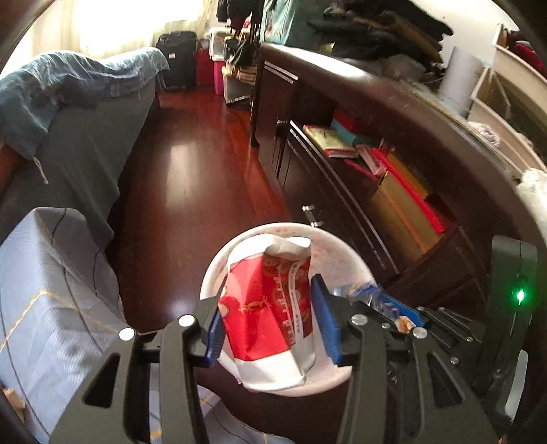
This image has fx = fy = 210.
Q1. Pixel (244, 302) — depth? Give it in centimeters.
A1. 7.9 cm.

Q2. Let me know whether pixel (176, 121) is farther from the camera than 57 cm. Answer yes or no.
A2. Yes.

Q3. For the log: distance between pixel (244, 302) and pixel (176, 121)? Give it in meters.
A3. 1.667 m.

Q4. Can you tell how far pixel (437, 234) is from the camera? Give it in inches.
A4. 13.2 in.

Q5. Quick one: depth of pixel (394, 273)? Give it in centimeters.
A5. 35.2 cm.

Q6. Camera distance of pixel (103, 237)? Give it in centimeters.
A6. 48.4 cm.

